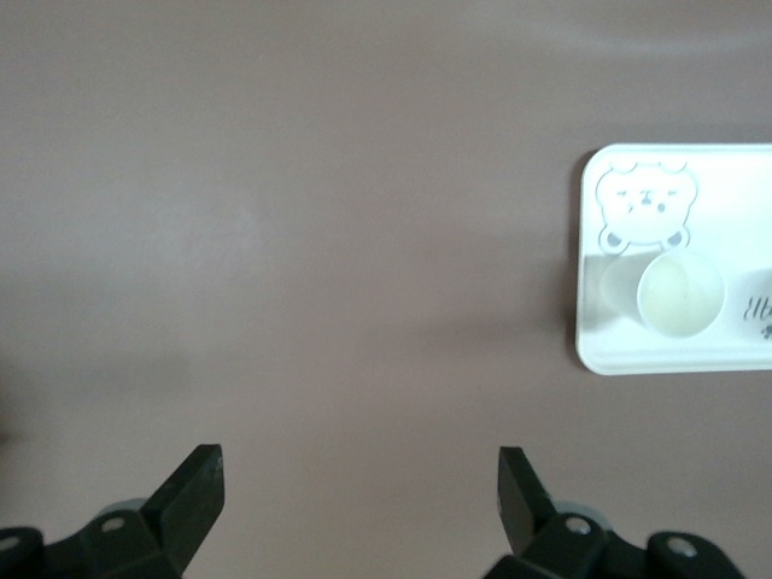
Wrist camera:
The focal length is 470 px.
Which way should the gripper move sideways to line up with the cup, left or right? Right.
If the robot picked up the cup and carried it over to the tray at x=655, y=199, would it move up or down in the image? Up.
Is the tray at x=655, y=199 over to the right of my hand? Reply YES or NO. YES.
